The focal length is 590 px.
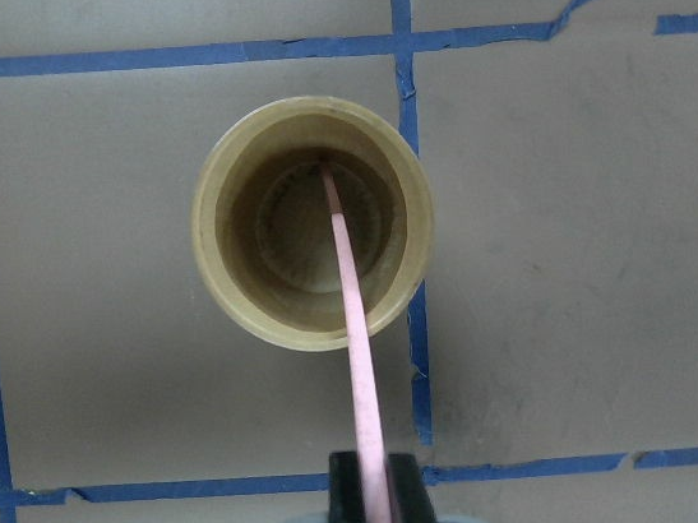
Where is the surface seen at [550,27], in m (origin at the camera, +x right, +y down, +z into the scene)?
(0.106, -0.124, 0.317)

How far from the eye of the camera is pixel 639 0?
317mm

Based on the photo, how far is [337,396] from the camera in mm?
328

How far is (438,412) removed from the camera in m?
0.33

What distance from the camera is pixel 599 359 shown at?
331 millimetres

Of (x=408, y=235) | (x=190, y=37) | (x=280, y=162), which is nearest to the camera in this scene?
(x=408, y=235)

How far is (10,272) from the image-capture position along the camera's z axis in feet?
1.05

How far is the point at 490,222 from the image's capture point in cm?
32.4

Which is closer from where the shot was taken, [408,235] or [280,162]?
[408,235]

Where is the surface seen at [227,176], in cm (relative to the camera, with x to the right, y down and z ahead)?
(-4.1, -2.9, 20.1)

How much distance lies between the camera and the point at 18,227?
317 millimetres

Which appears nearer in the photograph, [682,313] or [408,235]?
[408,235]

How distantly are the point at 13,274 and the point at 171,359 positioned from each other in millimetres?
98

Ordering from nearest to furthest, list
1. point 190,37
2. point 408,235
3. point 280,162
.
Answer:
point 408,235, point 280,162, point 190,37

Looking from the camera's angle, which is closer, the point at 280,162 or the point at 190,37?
the point at 280,162

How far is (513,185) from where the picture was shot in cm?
32.2

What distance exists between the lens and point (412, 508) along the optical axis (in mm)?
127

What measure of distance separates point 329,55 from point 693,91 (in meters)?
0.20

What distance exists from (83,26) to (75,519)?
27.4 centimetres

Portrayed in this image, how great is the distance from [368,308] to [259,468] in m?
0.16

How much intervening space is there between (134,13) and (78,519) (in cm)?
28.3

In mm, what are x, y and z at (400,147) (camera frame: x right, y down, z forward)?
(17, -37, 193)

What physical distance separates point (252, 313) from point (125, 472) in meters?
0.19
